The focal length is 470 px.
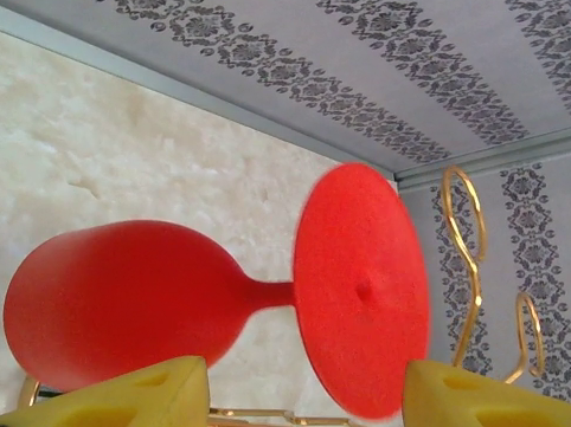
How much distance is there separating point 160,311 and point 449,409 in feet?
0.397

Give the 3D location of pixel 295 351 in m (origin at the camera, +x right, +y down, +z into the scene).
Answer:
(0.013, 0.169, 0.569)

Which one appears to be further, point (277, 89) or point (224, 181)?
point (277, 89)

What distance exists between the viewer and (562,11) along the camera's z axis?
17.50 inches

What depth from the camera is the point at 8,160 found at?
1.176 ft

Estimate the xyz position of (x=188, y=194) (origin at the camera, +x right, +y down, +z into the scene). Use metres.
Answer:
(-0.099, -0.020, 0.486)

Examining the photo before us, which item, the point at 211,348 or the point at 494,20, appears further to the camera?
the point at 494,20

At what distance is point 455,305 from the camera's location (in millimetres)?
839

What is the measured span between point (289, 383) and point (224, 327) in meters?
0.416

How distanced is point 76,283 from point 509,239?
2.532 ft

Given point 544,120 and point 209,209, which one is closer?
point 209,209

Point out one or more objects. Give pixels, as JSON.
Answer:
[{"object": "red wine glass", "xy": [133, 302]}]

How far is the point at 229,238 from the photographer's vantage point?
1.701 feet

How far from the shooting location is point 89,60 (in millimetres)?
435

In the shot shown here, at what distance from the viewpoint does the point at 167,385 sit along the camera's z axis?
0.256ft

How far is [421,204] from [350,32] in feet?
1.688

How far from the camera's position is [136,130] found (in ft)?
1.483

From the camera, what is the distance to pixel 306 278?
0.391ft
